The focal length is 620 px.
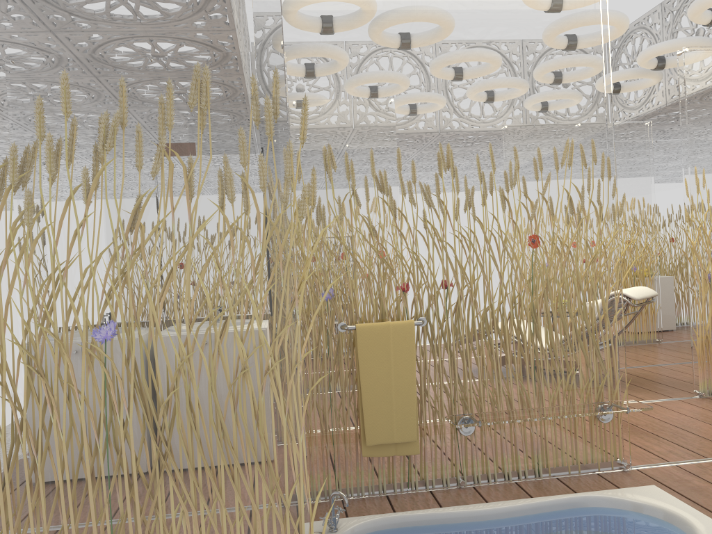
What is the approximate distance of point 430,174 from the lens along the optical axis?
3042 millimetres

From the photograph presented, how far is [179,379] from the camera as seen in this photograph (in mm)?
1677

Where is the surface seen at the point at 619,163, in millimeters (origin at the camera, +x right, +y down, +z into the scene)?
(3064, -1199, 7159)

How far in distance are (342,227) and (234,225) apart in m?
1.32

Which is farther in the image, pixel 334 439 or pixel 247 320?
pixel 334 439

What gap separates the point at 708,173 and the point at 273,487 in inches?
167

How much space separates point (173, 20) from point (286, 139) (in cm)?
44

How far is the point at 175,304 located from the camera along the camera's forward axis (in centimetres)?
168

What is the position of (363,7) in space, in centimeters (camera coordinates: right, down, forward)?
(4, -126, 300)

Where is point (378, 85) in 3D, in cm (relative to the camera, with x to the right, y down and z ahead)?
(11, -89, 301)

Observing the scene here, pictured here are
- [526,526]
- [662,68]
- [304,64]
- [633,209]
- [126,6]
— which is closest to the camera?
[126,6]

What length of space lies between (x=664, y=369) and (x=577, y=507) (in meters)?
3.38

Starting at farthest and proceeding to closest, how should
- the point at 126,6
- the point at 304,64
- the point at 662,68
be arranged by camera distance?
the point at 662,68 → the point at 304,64 → the point at 126,6

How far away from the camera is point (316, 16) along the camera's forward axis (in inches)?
117

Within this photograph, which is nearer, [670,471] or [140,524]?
[140,524]

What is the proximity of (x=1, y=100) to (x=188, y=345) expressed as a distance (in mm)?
808

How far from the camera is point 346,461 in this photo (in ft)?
9.82

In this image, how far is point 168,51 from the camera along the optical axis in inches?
65.8

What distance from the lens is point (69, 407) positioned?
1643 millimetres

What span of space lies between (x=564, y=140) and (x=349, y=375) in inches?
63.1

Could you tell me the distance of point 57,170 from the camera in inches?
64.5

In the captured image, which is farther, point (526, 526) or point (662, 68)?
point (662, 68)

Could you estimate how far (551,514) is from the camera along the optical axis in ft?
9.24
